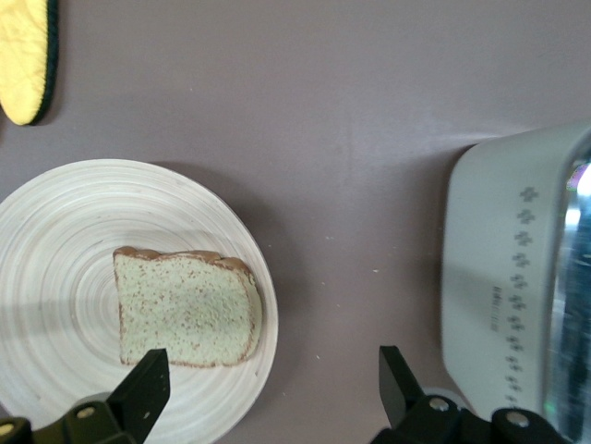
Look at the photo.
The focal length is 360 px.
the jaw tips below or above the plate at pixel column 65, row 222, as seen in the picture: Below
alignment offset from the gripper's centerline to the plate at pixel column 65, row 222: Left by 215 millimeters / up by 39 millimeters
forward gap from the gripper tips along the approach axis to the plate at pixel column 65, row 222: 190 millimeters
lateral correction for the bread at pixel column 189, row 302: Left
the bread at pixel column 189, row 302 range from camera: 336 millimeters
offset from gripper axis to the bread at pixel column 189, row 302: Left by 89 millimeters / down by 35 millimeters
